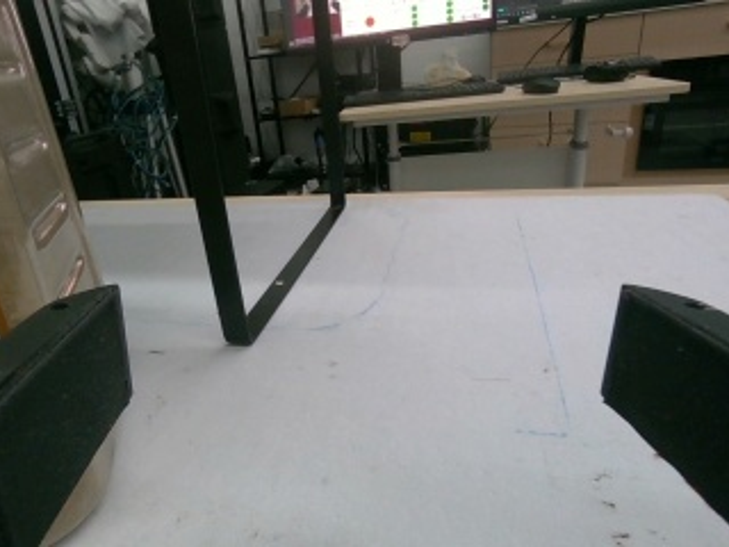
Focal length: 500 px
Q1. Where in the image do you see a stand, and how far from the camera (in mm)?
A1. (215,206), 180 mm

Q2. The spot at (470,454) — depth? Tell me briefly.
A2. The spot at (470,454) sits 147 mm from the camera.

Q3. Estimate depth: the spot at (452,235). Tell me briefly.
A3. The estimated depth of the spot at (452,235) from the camera is 309 mm.

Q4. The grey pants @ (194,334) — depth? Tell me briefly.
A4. This photo doesn't show any grey pants.

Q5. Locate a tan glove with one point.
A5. The camera can't see the tan glove from here.

